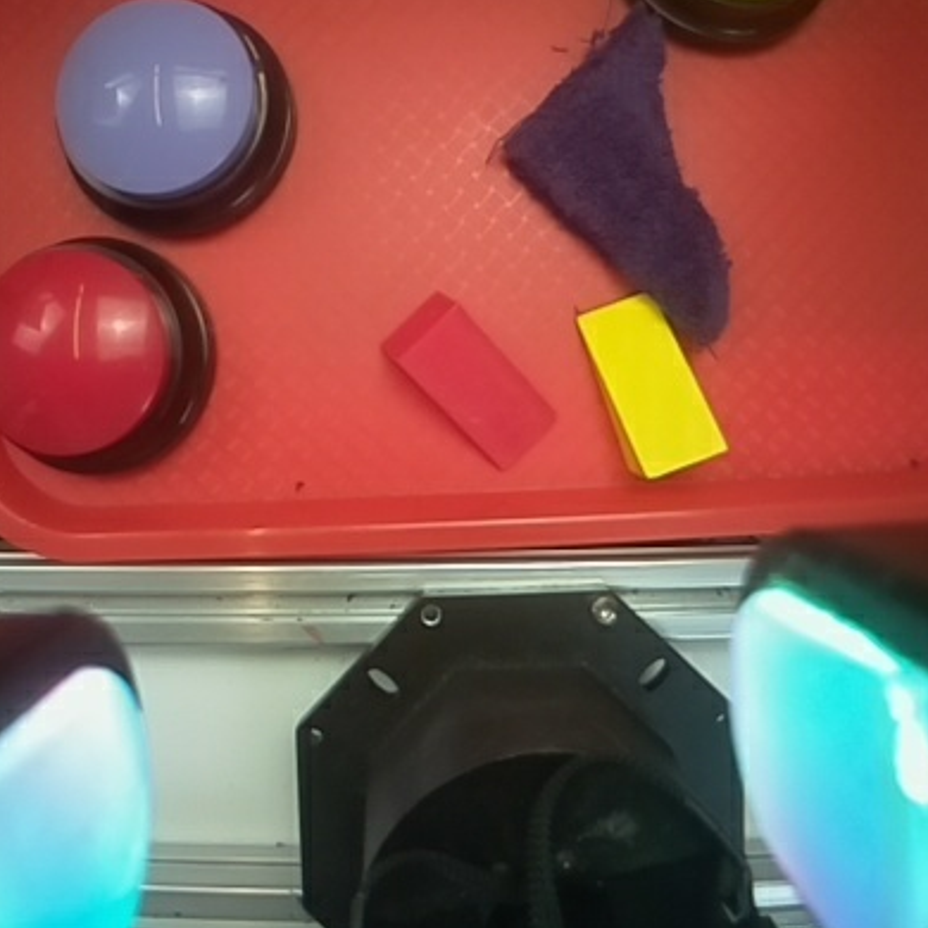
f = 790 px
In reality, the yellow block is 3 cm wide.
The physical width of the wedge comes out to 3 cm.
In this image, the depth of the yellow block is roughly 28 cm.
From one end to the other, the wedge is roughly 7 cm.
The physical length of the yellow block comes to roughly 6 cm.
